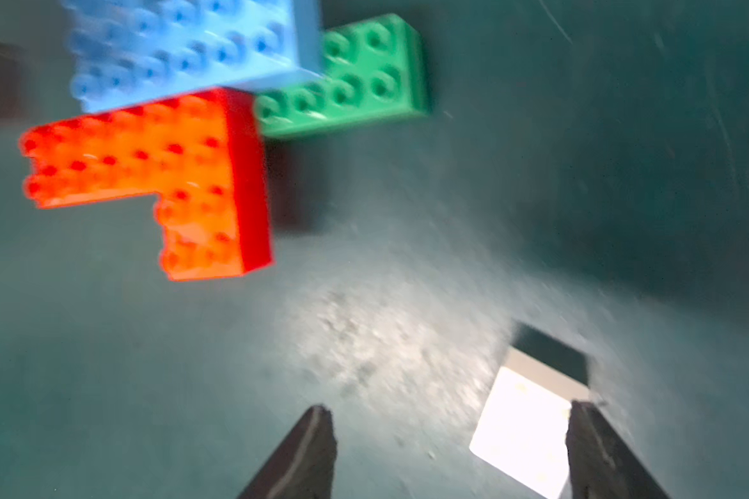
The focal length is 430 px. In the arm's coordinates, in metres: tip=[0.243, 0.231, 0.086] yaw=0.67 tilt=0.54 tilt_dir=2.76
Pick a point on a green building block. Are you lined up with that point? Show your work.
Green building block: pixel (354, 77)
Where the gripper would land: (491, 326)
Error right in the picture ≈ -0.047 m
Error up in the picture ≈ 0.090 m
Picture right, in the arm's axes = (cos(yaw), sin(yaw)) = (cos(0.67), sin(0.67)) = (0.784, 0.621)
Picture up, in the arm's axes = (-sin(yaw), cos(yaw)) = (-0.621, 0.784)
Move = error right · picture right + error up · picture up = -0.047 · (0.784, 0.621) + 0.090 · (-0.621, 0.784) = (-0.093, 0.041) m
New position = tip + move = (0.243, 0.231) + (-0.093, 0.041) = (0.150, 0.272) m
Distance to move = √((-0.093)² + 0.041²) = 0.102 m
Lined up (within 0.02 m)? 0.102 ≥ 0.02, so no
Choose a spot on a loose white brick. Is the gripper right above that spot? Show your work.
Loose white brick: pixel (522, 432)
Where the gripper would land: (491, 326)
Error right in the picture ≈ 0.014 m
Error up in the picture ≈ -0.027 m
Picture right, in the arm's axes = (cos(yaw), sin(yaw)) = (cos(0.67), sin(0.67)) = (0.784, 0.621)
Picture up, in the arm's axes = (-sin(yaw), cos(yaw)) = (-0.621, 0.784)
Move = error right · picture right + error up · picture up = 0.014 · (0.784, 0.621) + (-0.027) · (-0.621, 0.784) = (0.028, -0.012) m
New position = tip + move = (0.243, 0.231) + (0.028, -0.012) = (0.271, 0.219) m
Distance to move = √(0.028² + (-0.012)²) = 0.030 m
Lined up (within 0.02 m)? 0.030 ≥ 0.02, so no
